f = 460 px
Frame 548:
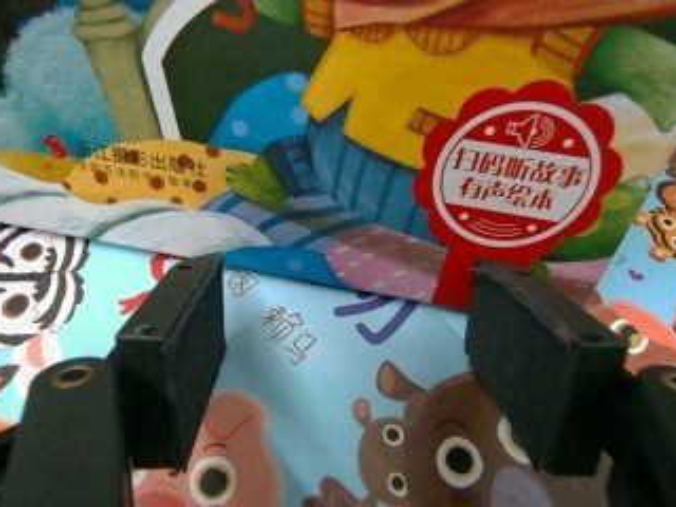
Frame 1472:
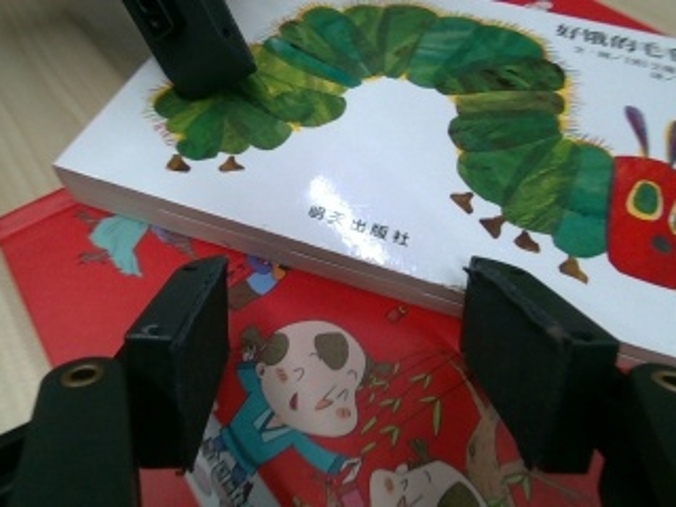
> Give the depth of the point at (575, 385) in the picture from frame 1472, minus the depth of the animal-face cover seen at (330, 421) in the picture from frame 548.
-3.2cm
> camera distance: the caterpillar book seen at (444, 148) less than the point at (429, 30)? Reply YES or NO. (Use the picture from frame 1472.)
YES
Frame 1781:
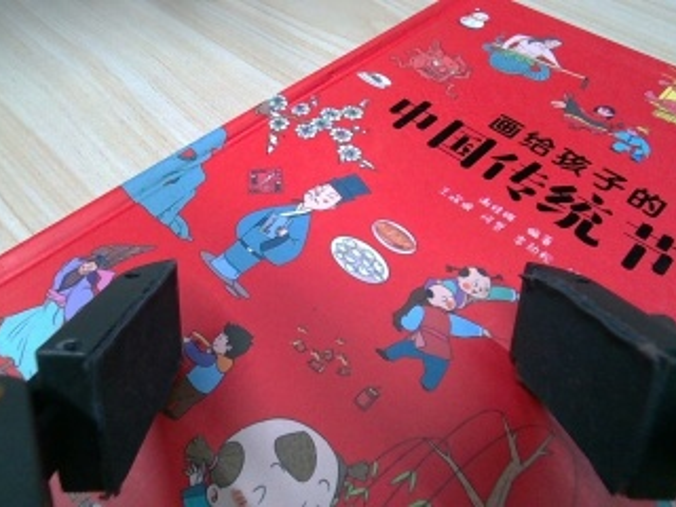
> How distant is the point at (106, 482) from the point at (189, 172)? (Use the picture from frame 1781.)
About 9.3cm
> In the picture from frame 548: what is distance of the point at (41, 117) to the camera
About 9.5cm
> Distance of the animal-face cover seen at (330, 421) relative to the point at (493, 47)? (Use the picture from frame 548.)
About 7.8cm
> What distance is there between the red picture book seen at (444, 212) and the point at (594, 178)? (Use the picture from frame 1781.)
About 4.8cm
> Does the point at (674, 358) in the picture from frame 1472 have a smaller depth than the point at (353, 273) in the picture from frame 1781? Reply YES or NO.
YES
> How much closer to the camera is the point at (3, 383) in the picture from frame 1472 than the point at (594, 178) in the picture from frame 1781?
3.2cm
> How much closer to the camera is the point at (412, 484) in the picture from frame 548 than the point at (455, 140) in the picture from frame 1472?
3.9cm
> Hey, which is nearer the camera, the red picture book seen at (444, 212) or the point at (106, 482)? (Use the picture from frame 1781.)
The point at (106, 482)
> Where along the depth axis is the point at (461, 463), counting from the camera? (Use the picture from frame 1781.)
About 9.2cm
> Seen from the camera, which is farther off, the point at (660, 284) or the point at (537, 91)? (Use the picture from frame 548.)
The point at (660, 284)
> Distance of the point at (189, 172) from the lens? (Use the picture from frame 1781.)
About 13.3cm
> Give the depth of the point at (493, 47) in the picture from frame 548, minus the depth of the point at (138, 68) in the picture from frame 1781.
-10.0cm
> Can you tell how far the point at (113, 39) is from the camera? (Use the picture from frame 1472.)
About 19.2cm
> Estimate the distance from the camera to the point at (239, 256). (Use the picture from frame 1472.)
About 12.3cm
